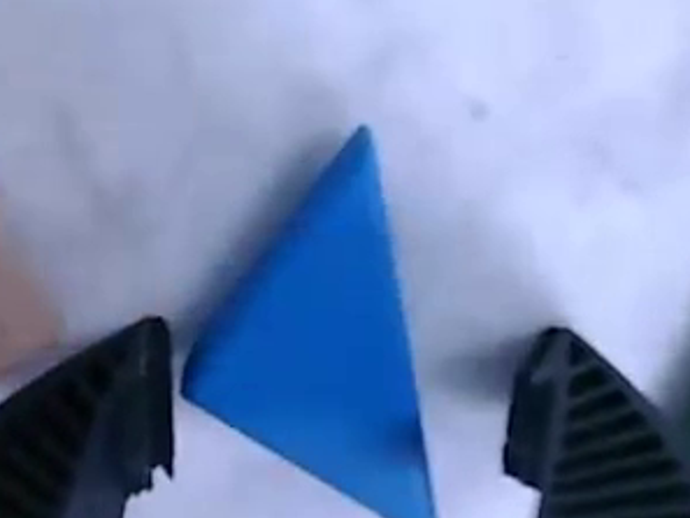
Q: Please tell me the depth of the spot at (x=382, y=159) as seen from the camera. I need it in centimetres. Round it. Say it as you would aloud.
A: eleven centimetres
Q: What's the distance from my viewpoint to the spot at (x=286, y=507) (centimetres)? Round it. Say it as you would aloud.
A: thirteen centimetres
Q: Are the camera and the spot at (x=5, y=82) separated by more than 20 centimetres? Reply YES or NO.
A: NO
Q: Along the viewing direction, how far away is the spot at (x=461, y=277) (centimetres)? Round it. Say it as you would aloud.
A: twelve centimetres
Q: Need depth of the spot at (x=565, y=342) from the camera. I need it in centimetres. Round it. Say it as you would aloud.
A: eleven centimetres
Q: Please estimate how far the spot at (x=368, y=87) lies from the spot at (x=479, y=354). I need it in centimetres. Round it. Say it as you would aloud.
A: three centimetres
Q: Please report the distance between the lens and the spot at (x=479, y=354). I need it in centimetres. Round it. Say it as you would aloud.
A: twelve centimetres
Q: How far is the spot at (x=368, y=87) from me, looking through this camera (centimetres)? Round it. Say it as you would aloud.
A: eleven centimetres
